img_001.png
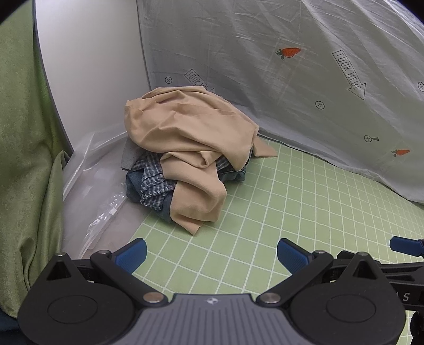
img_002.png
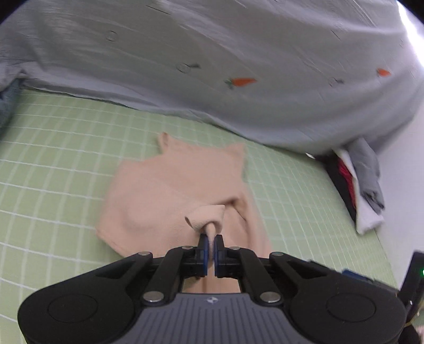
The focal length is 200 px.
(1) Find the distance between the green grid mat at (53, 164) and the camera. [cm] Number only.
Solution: 23.8
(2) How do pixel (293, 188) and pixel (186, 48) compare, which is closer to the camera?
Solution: pixel (186, 48)
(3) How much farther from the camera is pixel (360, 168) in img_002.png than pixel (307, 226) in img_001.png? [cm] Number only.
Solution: 17.4
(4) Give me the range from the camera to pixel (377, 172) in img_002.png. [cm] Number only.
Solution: 59.6
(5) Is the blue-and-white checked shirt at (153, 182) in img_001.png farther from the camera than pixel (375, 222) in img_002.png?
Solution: No
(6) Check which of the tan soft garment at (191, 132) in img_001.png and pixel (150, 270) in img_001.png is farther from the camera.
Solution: tan soft garment at (191, 132) in img_001.png
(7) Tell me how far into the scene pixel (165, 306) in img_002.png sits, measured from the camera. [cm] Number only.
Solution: 5.5
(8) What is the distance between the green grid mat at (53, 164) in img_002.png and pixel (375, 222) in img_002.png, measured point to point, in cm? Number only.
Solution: 88.3
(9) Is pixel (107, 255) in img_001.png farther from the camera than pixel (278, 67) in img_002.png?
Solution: No
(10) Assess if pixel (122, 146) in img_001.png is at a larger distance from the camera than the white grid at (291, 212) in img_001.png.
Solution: Yes
